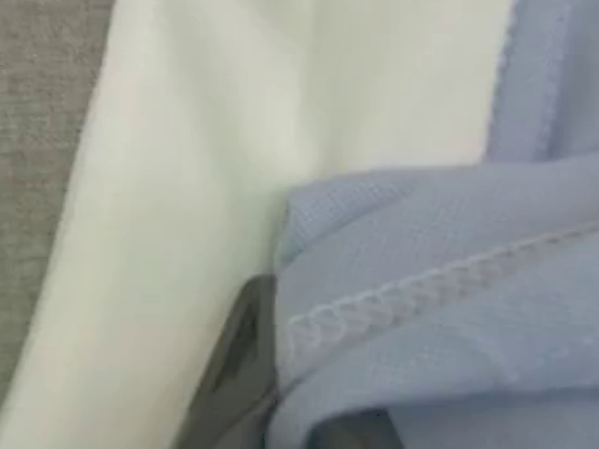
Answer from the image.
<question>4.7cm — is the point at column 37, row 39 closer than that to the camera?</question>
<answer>no</answer>
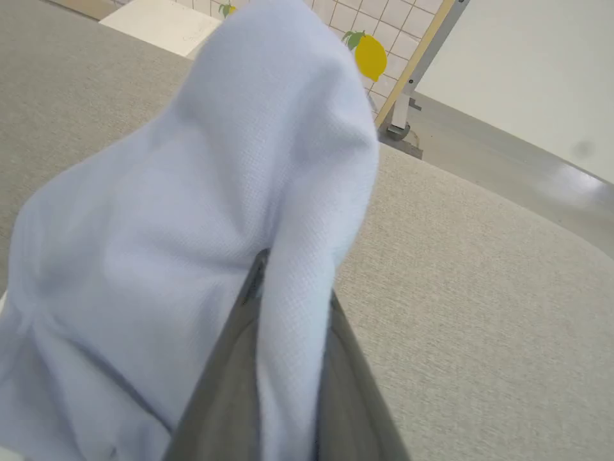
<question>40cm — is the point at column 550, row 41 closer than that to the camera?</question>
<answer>no</answer>
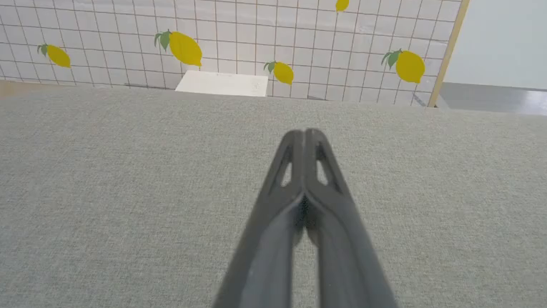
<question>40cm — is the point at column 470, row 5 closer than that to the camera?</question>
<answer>no</answer>
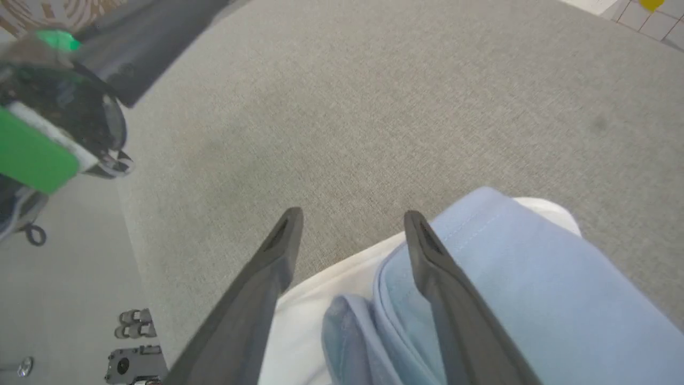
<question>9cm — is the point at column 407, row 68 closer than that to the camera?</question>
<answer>no</answer>
